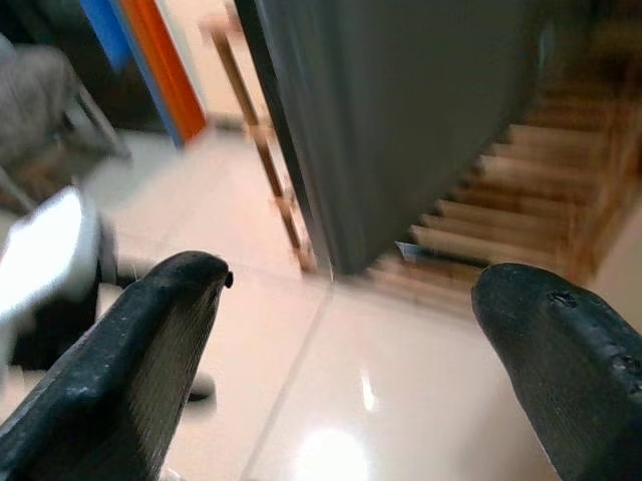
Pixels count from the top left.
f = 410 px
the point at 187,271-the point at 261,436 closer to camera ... point at 187,271
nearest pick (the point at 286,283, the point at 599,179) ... point at 599,179
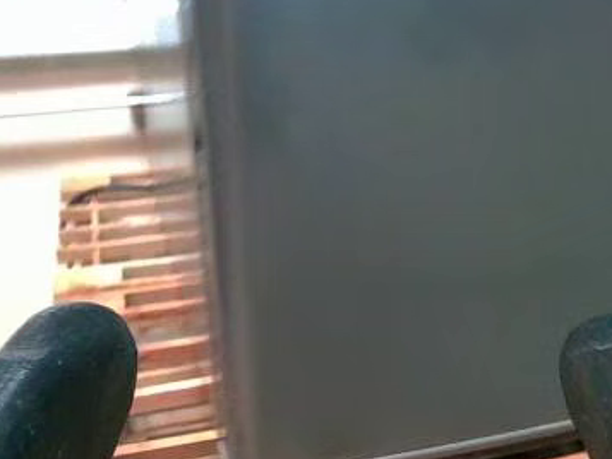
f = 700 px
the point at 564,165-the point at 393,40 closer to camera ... point at 393,40
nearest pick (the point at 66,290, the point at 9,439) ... point at 9,439
